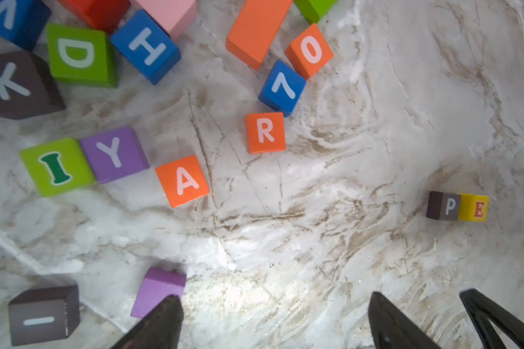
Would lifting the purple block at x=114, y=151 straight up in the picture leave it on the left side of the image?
yes
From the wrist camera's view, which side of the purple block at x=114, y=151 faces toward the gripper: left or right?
right
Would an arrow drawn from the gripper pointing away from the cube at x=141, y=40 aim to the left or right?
right
